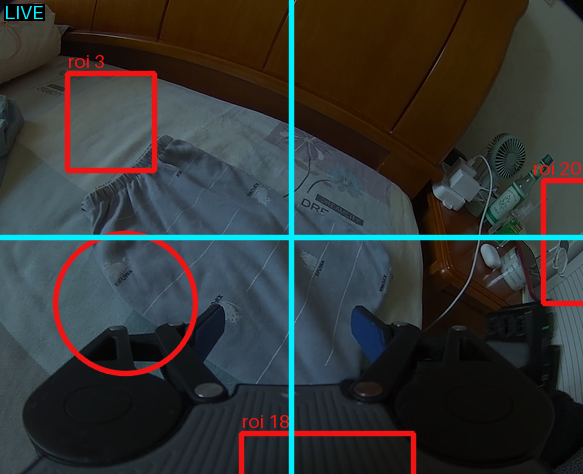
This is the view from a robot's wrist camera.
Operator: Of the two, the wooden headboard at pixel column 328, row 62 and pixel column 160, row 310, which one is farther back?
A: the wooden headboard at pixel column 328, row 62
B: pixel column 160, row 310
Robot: A: the wooden headboard at pixel column 328, row 62
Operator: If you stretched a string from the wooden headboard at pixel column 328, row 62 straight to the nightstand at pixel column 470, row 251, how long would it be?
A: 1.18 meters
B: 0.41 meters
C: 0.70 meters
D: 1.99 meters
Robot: B: 0.41 meters
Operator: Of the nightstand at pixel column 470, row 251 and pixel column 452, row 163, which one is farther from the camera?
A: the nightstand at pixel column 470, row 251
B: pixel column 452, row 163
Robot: B: pixel column 452, row 163
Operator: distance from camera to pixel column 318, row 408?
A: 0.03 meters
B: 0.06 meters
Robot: B: 0.06 meters
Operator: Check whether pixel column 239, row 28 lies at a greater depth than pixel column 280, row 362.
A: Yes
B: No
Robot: A: Yes
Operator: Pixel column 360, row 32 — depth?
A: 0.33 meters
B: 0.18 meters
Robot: A: 0.33 meters
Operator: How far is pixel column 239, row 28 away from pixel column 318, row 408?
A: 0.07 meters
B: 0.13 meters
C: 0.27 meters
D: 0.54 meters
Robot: D: 0.54 meters
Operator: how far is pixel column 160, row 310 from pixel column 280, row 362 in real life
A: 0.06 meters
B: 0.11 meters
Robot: B: 0.11 meters
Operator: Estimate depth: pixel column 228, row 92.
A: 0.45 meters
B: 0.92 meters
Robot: A: 0.45 meters
